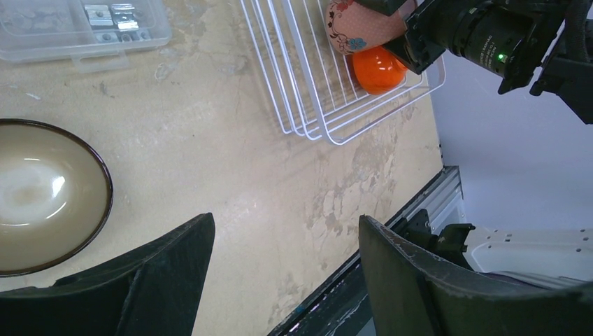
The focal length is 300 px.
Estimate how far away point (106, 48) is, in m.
0.268
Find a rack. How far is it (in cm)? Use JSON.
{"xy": [338, 119], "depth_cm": 50.6}
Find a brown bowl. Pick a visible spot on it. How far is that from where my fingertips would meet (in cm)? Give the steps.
Where the fingertips would meet: at (285, 219), depth: about 14.8 cm
Brown bowl: at (56, 185), depth: about 26.9 cm
Ahead = object depth - fingertip depth = 26.9 - 14.8 = 12.1 cm
Right of the fingertips: about -21.3 cm
Down from the fingertips: about -1.0 cm
Distance = sqrt(ahead^2 + right^2 + down^2) = sqrt(12.1^2 + (-21.3)^2 + (-1.0)^2) = 24.5 cm
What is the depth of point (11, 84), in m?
0.253
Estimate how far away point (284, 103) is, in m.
0.437
